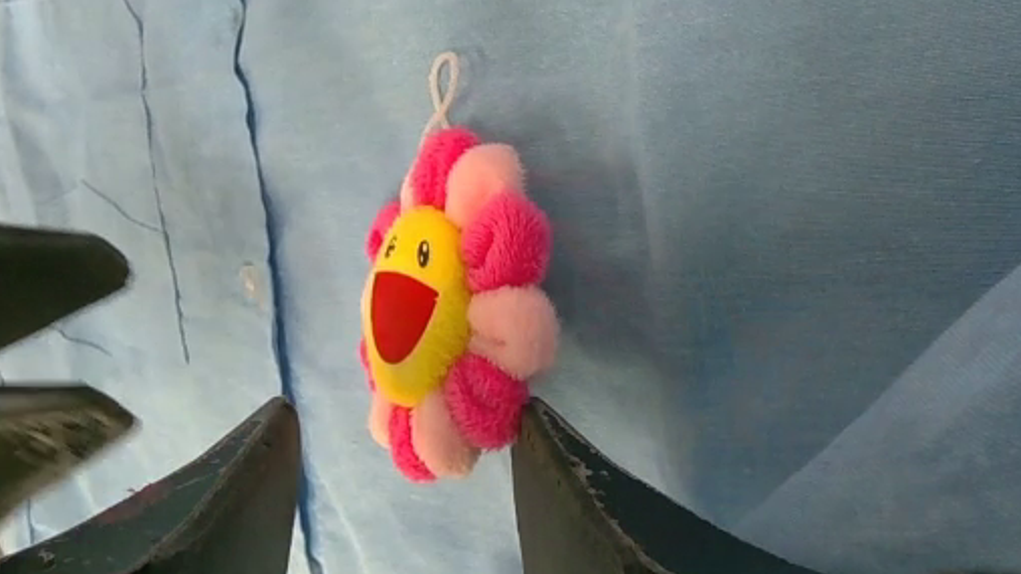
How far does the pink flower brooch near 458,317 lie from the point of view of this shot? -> 0.141 meters
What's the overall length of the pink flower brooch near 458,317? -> 0.067 meters
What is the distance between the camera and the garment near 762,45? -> 0.117 meters
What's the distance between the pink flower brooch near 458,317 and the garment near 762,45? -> 0.065 meters
